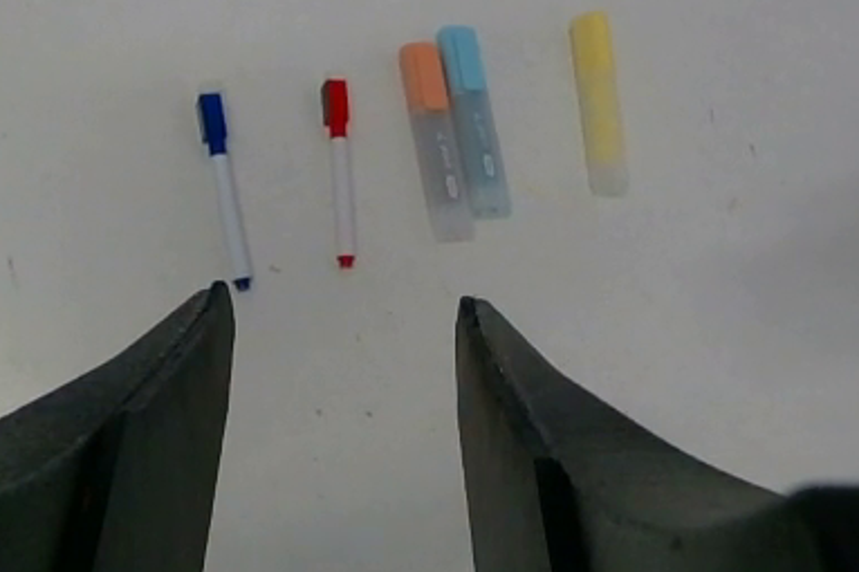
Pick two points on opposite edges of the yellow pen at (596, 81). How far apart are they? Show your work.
Actual span ≈ 12.0 cm
Edge pixels: (588, 12), (610, 197)
Span in the image = √((610 - 588)² + (197 - 12)²) = 186 px
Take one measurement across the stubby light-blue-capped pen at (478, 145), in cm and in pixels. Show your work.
Actual span ≈ 11.9 cm
Edge pixels: (455, 25), (492, 218)
Span in the image = √((492 - 455)² + (218 - 25)²) = 197 px
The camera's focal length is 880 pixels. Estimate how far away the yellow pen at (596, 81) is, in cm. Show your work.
Distance = focal length · actual span / span in the image = 880 · 12.0 / 186 = 56.8 cm
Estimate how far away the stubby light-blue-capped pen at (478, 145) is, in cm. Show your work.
Distance = focal length · actual span / span in the image = 880 · 11.9 / 197 = 53.2 cm
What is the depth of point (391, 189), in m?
0.491
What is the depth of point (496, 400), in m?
0.102
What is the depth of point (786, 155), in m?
0.593
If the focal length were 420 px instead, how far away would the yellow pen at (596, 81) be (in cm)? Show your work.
Distance = focal length · actual span / span in the image = 420 · 12.0 / 186 = 27.1 cm
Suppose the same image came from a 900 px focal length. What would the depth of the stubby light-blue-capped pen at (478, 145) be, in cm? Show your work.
Distance = focal length · actual span / span in the image = 900 · 11.9 / 197 = 54.4 cm
